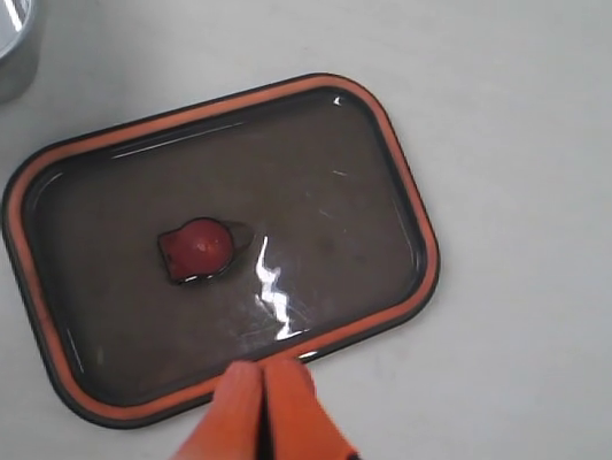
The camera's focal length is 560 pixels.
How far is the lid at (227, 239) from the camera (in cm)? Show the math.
Actual size ≈ 22.2 cm
Edges: (28, 309), (410, 175)
Apparent size = √((410 − 28)² + (309 − 175)²) = 405 px
Distance = focal length × actual size / apparent size = 560 × 22.2 / 405 = 30.7 cm
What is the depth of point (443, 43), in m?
0.362
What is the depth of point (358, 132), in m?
0.338
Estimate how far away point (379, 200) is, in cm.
33.5
